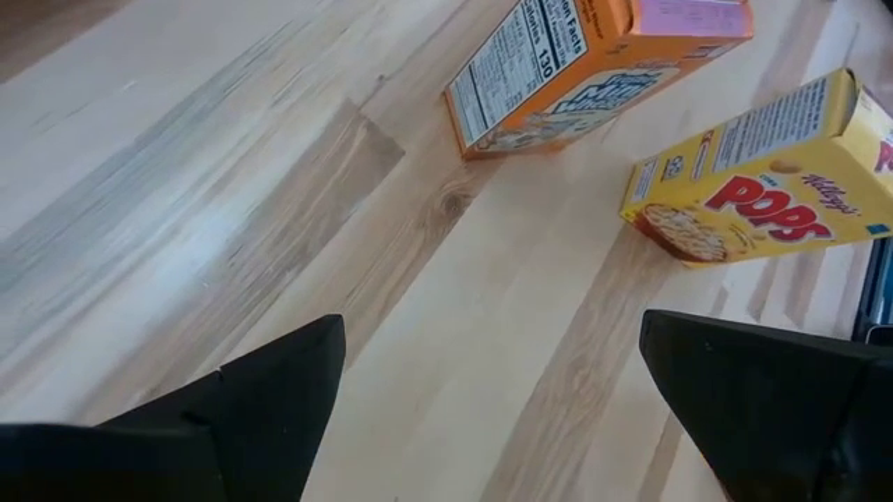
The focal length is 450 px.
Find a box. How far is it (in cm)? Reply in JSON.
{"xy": [578, 56], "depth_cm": 16.8}
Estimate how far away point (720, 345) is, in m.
0.079
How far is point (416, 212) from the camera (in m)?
0.236
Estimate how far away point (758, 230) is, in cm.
24.2
